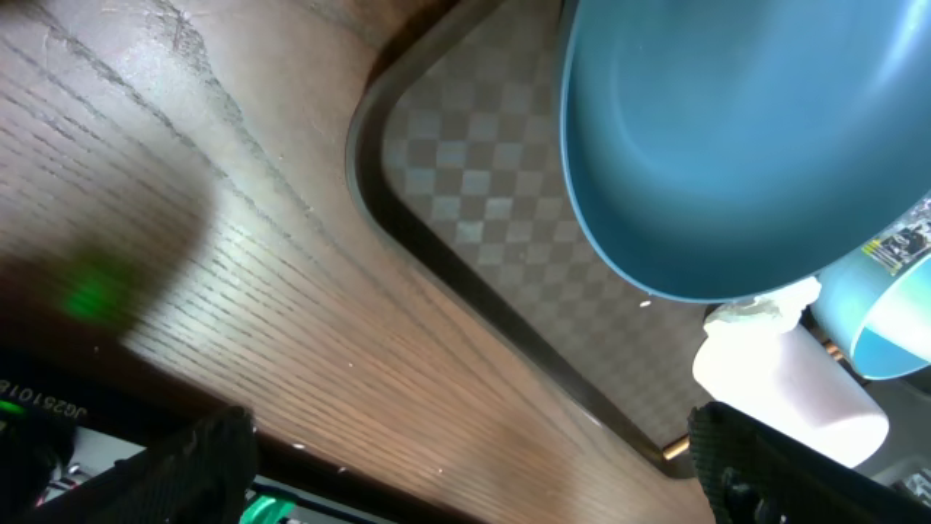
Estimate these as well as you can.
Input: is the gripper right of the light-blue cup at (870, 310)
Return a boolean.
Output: False
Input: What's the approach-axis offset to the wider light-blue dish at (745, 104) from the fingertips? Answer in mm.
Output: Approximately 157 mm.
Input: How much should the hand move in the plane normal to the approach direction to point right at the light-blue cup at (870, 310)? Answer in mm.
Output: Right 220 mm, then down 63 mm.
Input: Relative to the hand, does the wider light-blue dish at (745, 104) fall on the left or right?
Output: Right.
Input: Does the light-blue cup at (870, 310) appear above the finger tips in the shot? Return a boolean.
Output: True.
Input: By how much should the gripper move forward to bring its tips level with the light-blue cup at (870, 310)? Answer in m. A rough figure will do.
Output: Approximately 0.15 m.
